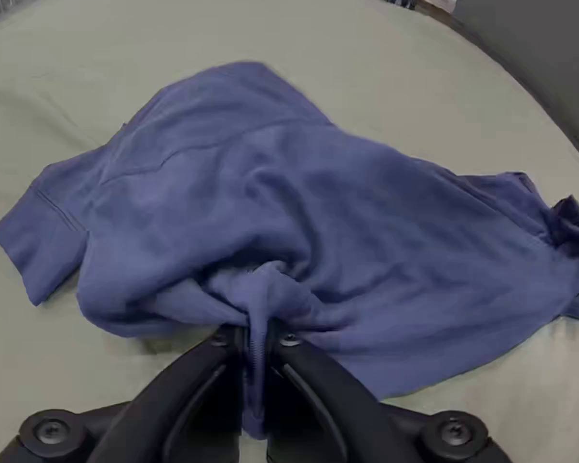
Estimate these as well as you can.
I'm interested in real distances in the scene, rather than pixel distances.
A straight line from the spot at pixel (446, 46) to the spot at pixel (453, 52) would be 40 millimetres long.
Measured point to point, the spot at pixel (450, 5) and the spot at pixel (445, 10) are 144 millimetres apart.
Out of the spot at pixel (445, 10) and the spot at pixel (453, 52), closest to the camera is the spot at pixel (453, 52).
Measured from the camera, the spot at pixel (446, 46) is 592 millimetres away.
The distance between the lens and the spot at pixel (450, 5) is 2734 millimetres.
